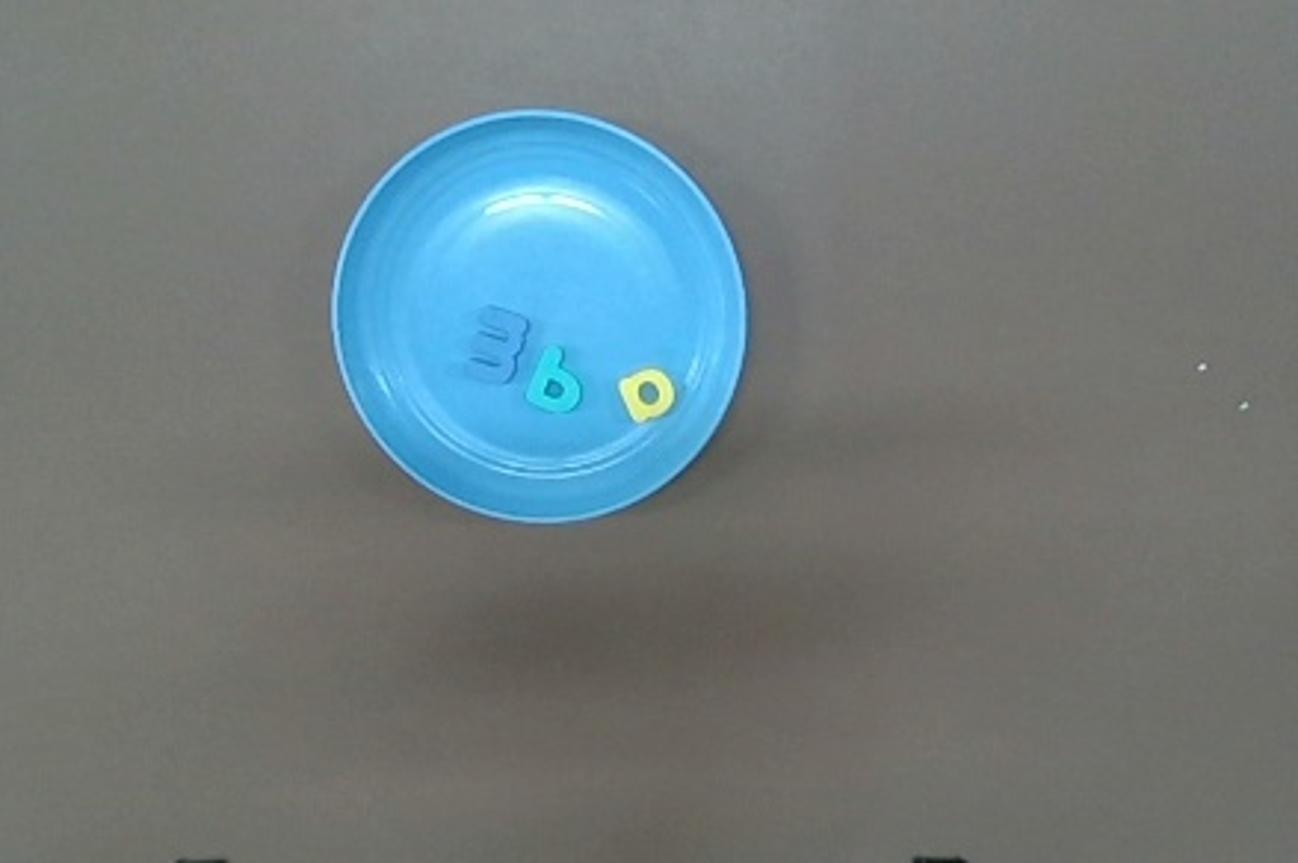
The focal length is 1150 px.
the blue plate located at column 536, row 317 depth (centimetres): 56.6
the blue plate located at column 536, row 317 width (centimetres): 19.7
